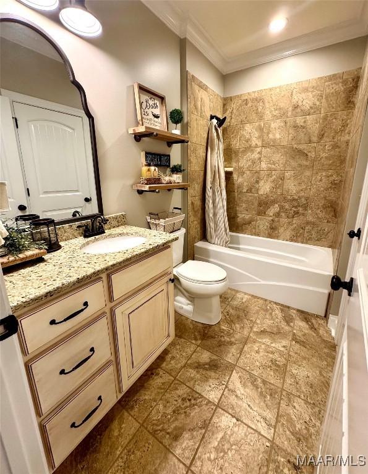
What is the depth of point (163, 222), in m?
1.89
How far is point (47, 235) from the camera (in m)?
1.11
